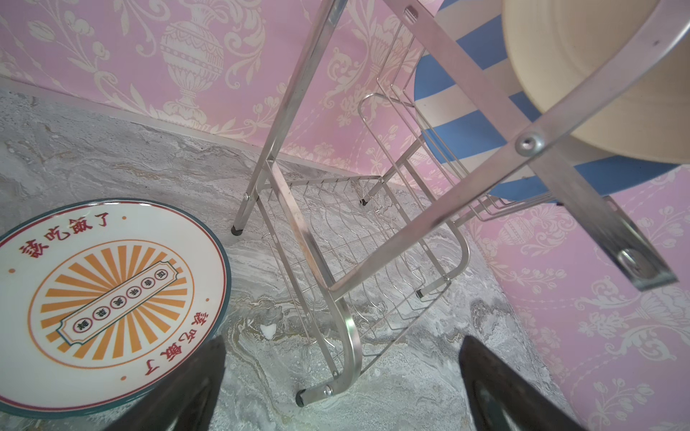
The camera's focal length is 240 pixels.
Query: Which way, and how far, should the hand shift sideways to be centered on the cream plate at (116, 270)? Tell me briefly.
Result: About 9.5 inches to the left.
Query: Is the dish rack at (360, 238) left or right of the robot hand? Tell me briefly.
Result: I'd say right.
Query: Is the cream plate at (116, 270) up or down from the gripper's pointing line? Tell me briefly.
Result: Move the gripper down.
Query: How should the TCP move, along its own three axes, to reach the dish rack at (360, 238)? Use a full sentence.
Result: It's 1.5 inches to the right, 7.5 inches down and 14.7 inches forward in the gripper's frame.
